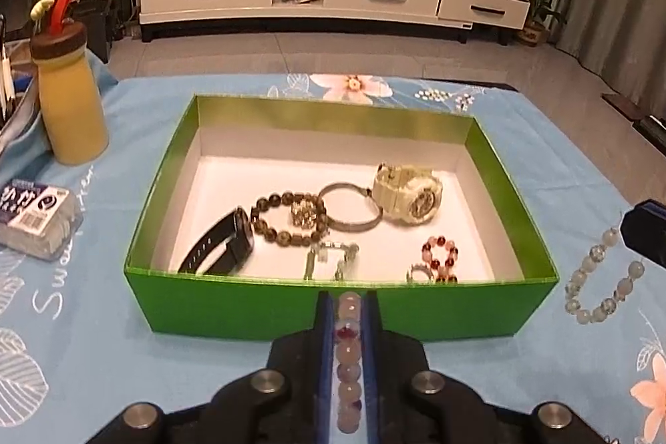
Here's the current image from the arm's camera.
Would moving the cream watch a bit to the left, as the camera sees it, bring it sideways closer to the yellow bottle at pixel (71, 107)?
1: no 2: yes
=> 2
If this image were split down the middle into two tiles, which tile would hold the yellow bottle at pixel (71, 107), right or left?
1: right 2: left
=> 2
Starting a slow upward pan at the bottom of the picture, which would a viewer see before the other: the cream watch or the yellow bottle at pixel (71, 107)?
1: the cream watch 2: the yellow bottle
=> 1
